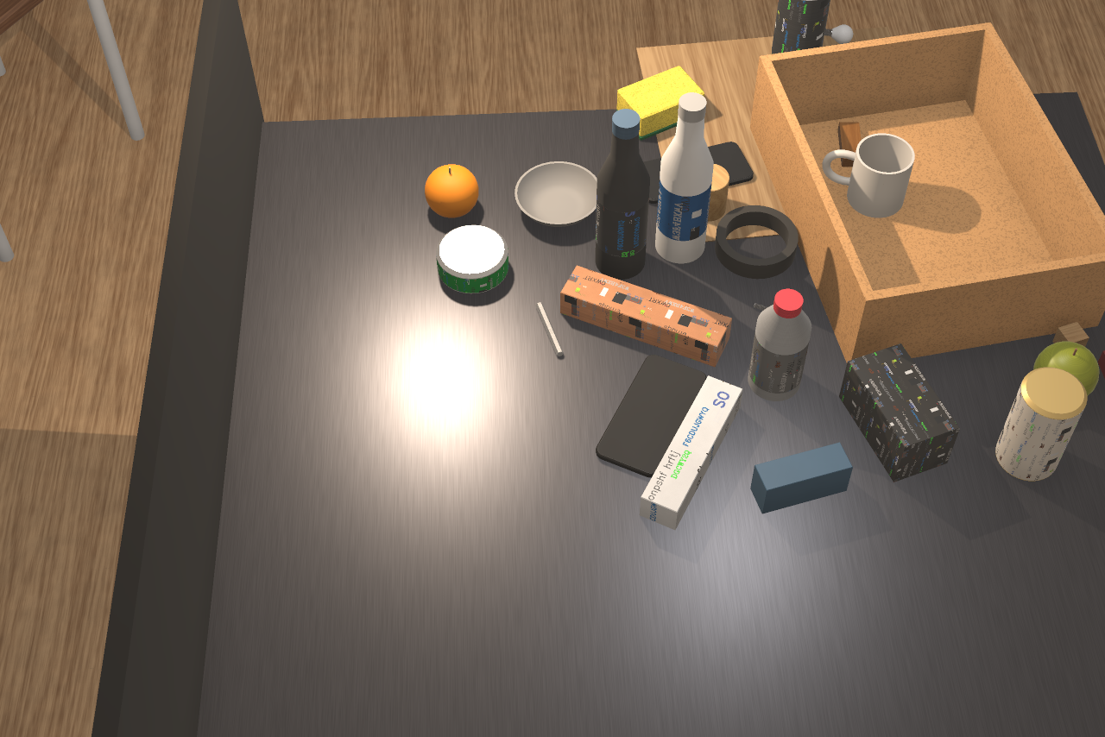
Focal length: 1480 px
Say whether the can @ (472, 259) is located less than 400 cm from the camera that shot this. Return a boolean.
true
Say whether the bottle @ (622, 202) is located less than 210 cm from the camera that shot this. Return a boolean.
true
Say whether the box @ (898, 412) is located less than 310 cm from the camera that shot this. Return a boolean.
true
Say whether the spot at (320, 687) is located less than 300 cm from the camera that shot this. Return a boolean.
true
Say whether the spot at (679, 395) is located less than 200 cm from the camera that shot this. Return a boolean.
true
